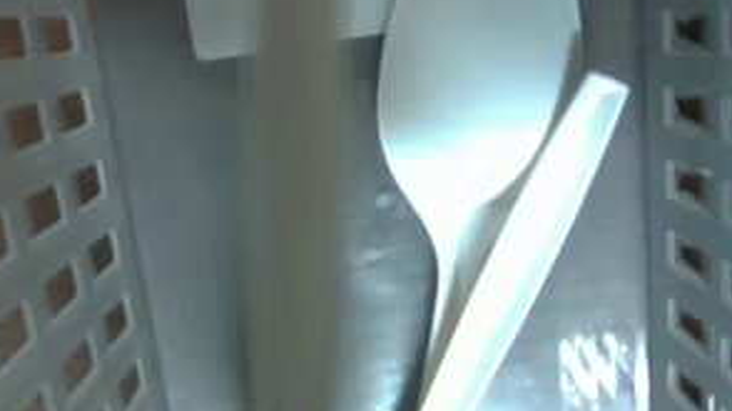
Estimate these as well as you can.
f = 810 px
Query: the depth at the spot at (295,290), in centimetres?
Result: 16.6
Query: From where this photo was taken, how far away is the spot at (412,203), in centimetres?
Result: 16.1
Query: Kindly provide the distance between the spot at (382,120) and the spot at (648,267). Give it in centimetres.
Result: 6.3
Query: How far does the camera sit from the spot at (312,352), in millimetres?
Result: 170
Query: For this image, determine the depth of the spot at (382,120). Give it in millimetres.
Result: 157
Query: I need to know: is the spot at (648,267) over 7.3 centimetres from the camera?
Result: yes
